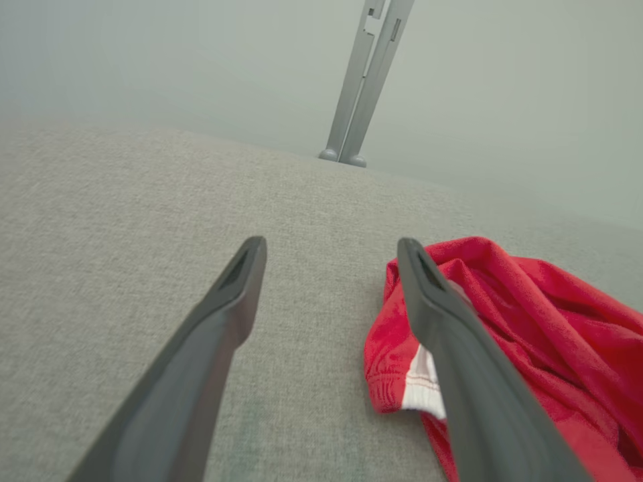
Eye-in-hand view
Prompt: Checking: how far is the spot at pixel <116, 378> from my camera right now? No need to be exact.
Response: 16 centimeters

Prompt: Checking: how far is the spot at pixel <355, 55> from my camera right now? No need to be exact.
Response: 55 centimeters

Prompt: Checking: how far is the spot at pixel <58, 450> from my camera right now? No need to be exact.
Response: 13 centimeters

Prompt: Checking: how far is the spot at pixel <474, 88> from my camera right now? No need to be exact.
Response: 59 centimeters

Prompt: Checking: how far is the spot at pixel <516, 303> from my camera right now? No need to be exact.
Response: 18 centimeters

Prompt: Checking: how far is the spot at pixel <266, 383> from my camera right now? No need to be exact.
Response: 17 centimeters

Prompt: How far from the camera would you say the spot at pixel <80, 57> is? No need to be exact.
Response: 54 centimeters

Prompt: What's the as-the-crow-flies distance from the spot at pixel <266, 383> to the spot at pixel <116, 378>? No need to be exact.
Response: 7 centimeters

